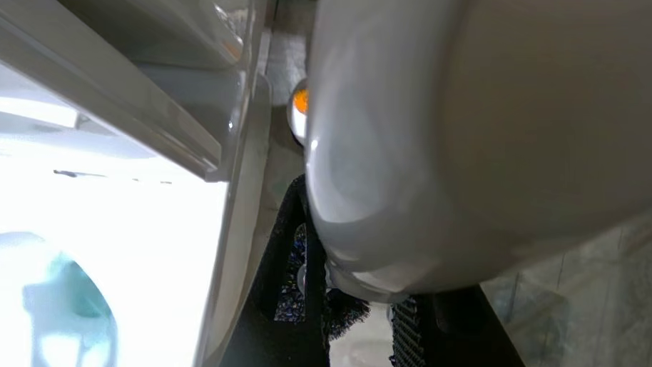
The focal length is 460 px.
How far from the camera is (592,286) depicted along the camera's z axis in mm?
715

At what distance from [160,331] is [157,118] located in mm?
203

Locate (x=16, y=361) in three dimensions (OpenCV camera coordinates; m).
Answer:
(-0.364, 0.208, 0.505)

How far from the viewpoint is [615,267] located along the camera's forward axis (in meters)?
0.72

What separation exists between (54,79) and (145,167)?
15.7 centimetres

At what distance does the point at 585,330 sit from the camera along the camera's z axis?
2.321 feet

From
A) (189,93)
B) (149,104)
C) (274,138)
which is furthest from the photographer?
(274,138)

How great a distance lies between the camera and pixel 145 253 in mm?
367

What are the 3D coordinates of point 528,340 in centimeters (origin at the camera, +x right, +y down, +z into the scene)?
(31.7, 24.7, 71.3)

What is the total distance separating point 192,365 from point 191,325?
34 millimetres

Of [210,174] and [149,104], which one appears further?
[210,174]

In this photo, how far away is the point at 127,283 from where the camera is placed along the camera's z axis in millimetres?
368

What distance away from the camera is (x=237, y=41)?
0.35m

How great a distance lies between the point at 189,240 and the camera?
1.199 feet

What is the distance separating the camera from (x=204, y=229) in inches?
14.36

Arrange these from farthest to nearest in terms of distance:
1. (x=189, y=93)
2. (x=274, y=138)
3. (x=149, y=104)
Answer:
(x=274, y=138) → (x=189, y=93) → (x=149, y=104)

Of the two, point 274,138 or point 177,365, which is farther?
point 274,138

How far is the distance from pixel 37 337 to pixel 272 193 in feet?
1.34

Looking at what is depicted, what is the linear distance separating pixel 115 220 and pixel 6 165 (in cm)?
10.5

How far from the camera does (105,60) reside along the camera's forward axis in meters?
0.20

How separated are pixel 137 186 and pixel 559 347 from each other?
671 millimetres

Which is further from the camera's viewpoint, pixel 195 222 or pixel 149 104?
pixel 195 222

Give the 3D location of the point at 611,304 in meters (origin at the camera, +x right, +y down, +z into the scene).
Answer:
(0.443, 0.188, 0.709)
